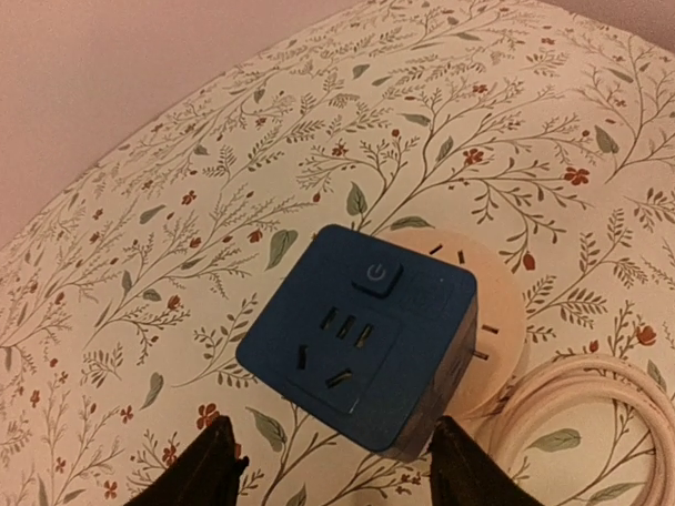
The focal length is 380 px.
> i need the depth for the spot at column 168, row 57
Roughly 16.7 inches.
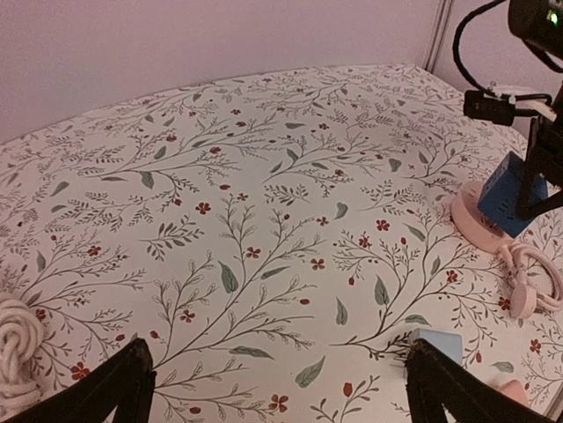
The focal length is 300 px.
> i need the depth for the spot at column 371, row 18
Roughly 23.6 inches.
